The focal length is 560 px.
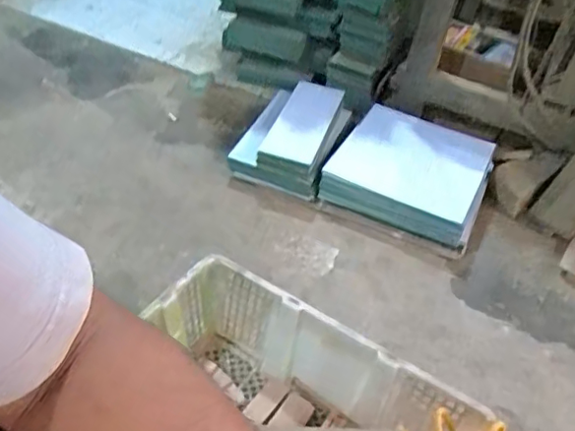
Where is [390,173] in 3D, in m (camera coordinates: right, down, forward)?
(0.237, -0.096, 1.290)

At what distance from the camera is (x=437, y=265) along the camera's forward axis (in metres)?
1.179

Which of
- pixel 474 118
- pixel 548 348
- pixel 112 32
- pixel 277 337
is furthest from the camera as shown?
pixel 112 32

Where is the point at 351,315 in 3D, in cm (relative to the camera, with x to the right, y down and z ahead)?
(11.8, 18.6, 104.3)

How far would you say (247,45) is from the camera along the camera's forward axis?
4.994 ft

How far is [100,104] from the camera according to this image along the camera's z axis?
143.9 cm

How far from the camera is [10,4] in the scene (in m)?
1.743

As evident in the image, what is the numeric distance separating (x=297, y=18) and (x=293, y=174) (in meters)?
0.491

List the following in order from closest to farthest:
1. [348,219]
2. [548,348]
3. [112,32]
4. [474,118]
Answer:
1. [548,348]
2. [348,219]
3. [474,118]
4. [112,32]

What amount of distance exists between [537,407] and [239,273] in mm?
564

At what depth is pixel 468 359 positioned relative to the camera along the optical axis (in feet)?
3.287

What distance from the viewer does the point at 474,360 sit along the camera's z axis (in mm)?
1002

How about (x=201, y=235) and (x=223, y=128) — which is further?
(x=223, y=128)

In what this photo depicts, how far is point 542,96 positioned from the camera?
4.192 ft

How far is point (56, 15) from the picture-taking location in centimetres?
184.0

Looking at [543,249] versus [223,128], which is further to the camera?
[223,128]

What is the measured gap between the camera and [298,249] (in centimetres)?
115.8

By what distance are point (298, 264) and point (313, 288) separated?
0.226 feet

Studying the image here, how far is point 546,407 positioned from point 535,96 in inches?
26.95

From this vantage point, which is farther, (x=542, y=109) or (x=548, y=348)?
(x=542, y=109)

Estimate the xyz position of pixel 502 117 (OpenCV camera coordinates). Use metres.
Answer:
(0.512, -0.233, 1.331)

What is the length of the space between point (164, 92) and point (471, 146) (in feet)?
2.622

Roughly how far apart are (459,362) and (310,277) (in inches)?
12.37
